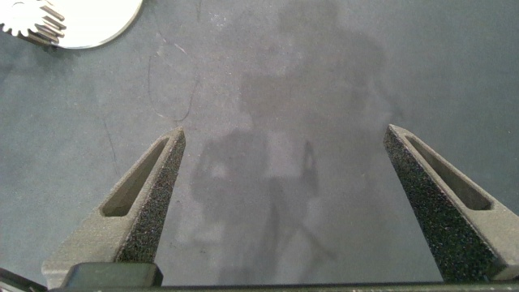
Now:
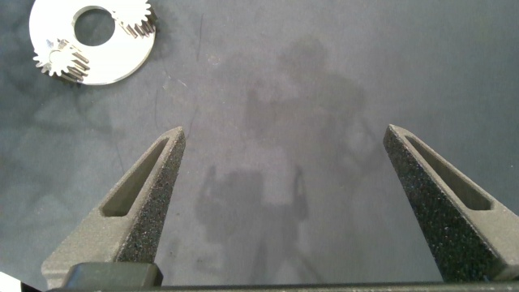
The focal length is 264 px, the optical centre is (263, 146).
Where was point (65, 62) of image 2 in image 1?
[31, 18]
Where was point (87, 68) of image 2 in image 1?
[63, 27]
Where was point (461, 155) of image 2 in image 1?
[502, 140]
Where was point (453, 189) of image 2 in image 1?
on the gripper
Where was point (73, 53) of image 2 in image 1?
[41, 7]
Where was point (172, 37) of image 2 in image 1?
out of view
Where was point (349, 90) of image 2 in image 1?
[379, 61]
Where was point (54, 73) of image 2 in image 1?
[19, 32]
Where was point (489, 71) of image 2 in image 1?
out of view
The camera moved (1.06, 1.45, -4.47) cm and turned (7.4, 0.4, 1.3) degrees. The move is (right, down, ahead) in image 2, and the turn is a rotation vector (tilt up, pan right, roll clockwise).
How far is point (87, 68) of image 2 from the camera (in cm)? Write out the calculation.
Same point in image 1: (63, 27)
Lens distortion: small
Without the rotation = (63, 27) rotated by (-7.4, -0.4, -1.3) degrees = (67, 70)
Parallax in x = 67 - 87 = -20 px
Pixels from centre = 67 - 263 = -196 px
Depth = (focal length * move right - pixels from centre * move ahead) / parallax = (264 * 1.06 - (-196) * (-4.47)) / (-20) = (279.84 - 876.12) / (-20) = -596.28 / (-20) = 29.8 cm
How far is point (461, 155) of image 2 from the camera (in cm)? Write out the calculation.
Same point in image 1: (502, 140)
Lens distortion: small
Without the rotation = (502, 140) rotated by (-7.4, -0.4, -1.3) degrees = (500, 169)
Parallax in x = 500 - 461 = 39 px
Pixels from centre = 500 - 263 = 237 px
Depth = (focal length * move right - pixels from centre * move ahead) / parallax = (264 * 1.06 - 237 * (-4.47)) / 39 = (279.84 - (-1059.39)) / 39 = 1339.23 / 39 = 34.3 cm
